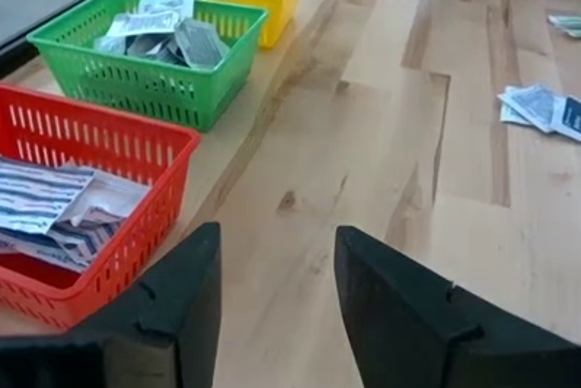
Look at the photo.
In the pointing direction, the distance still to close between the jaws and the red basket @ (5, 120) is eight inches.
Centering the tool tip on the red basket @ (5, 120) calls for a sideways translation of six inches to the left.
In the pointing direction, the distance still to close between the jaws and the green basket @ (169, 92) is nine inches.
I need to move sideways to line up with the green basket @ (169, 92), and the move is two inches to the left.
